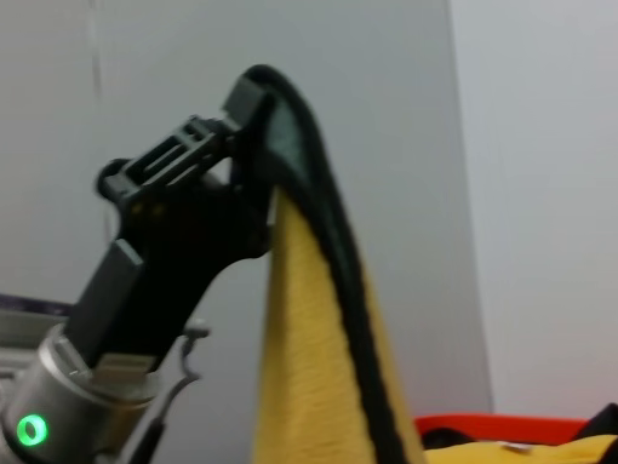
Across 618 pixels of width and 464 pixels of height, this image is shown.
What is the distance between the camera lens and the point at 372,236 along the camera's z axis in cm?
76.3

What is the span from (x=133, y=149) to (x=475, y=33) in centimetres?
41.5

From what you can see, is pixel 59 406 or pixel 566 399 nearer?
pixel 59 406

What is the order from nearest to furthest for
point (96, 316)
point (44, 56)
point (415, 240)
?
1. point (96, 316)
2. point (44, 56)
3. point (415, 240)

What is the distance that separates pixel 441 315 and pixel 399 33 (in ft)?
1.040

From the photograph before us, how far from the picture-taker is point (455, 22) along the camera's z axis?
0.861m

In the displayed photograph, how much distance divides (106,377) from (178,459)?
375 mm

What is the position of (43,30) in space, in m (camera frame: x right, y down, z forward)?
(-0.236, -0.179, 0.651)

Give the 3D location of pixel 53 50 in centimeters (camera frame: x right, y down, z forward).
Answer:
(-22.7, -16.2, 65.2)

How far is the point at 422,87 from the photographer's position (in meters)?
0.826

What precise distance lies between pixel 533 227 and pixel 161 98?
1.330 feet

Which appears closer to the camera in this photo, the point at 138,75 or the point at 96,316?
the point at 96,316

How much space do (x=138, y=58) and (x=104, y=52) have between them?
31mm

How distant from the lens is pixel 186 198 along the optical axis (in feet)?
0.870

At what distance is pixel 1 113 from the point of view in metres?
0.624

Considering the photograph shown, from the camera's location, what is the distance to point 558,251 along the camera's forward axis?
2.501 ft

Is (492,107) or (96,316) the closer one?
(96,316)

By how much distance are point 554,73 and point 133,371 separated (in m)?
0.607

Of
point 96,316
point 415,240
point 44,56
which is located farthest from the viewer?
point 415,240

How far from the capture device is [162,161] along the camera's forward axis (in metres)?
0.263

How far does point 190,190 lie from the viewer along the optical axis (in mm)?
265

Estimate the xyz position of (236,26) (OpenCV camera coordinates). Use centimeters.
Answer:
(-7.2, -20.7, 73.6)

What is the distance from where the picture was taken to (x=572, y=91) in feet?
2.452
